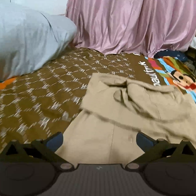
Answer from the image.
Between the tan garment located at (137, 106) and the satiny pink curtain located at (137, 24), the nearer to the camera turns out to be the tan garment.
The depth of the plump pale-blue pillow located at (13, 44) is 400 millimeters.
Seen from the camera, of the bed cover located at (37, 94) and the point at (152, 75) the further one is the point at (152, 75).
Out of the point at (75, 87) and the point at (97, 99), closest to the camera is the point at (97, 99).
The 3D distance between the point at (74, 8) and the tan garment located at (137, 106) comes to 1254 millimeters.
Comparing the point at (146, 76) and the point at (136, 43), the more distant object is the point at (136, 43).
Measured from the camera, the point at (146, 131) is 283 millimeters away.
